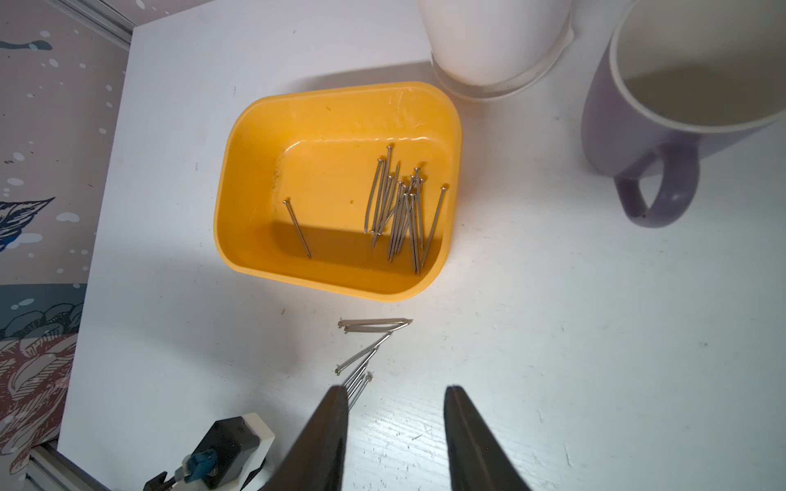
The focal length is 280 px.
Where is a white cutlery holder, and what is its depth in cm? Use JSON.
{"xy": [493, 42], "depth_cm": 19.3}
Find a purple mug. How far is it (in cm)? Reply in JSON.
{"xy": [637, 128], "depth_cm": 14.1}
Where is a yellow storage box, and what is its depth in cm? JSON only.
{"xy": [231, 170], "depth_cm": 28.9}
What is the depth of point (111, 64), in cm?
50.9
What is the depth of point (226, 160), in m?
0.283
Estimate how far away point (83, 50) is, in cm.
47.8
